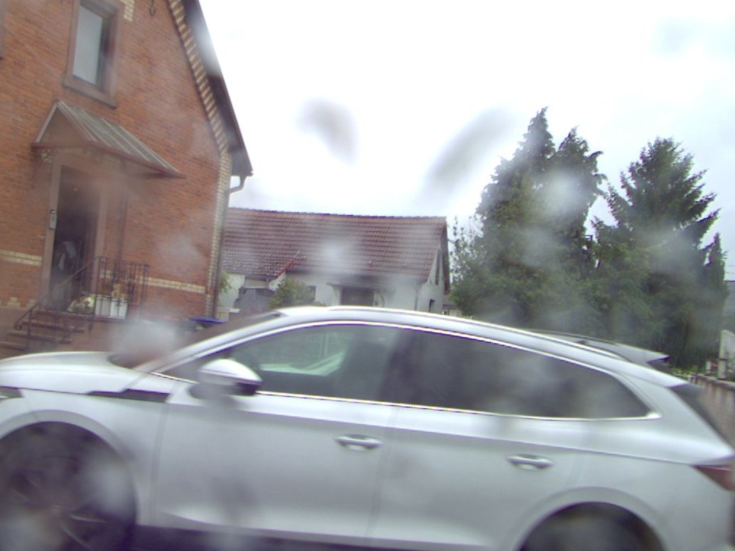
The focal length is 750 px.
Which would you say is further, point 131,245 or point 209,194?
point 209,194

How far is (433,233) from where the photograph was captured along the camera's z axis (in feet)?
110

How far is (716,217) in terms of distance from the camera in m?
48.0

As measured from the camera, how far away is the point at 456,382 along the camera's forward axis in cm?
403

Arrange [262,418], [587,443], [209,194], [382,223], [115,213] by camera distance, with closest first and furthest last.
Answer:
[262,418]
[587,443]
[115,213]
[209,194]
[382,223]

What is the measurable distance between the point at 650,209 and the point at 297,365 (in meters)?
47.3

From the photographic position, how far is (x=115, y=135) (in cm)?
1263

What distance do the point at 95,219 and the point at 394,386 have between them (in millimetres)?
10582

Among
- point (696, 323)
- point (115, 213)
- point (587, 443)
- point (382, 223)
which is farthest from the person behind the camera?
point (696, 323)

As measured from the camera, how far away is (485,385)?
403 centimetres

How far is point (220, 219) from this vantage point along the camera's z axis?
16549 mm

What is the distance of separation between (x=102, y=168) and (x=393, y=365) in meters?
10.5

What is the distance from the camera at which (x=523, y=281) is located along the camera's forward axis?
1013 inches

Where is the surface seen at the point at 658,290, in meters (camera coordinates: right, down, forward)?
(17.27, 0.98, 48.75)

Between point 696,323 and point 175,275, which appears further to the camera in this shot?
point 696,323

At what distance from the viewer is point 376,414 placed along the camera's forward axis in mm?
3894

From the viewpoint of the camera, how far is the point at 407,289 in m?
31.7

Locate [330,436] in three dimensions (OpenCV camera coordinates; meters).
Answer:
(-0.19, 0.78, 3.77)

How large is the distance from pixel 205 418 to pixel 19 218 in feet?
29.9

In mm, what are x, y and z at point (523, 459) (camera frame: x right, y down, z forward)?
(785, 907, 3957)

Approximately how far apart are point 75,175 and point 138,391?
10.0m

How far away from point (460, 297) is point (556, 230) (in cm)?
383

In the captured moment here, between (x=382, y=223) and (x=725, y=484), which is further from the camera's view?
(x=382, y=223)
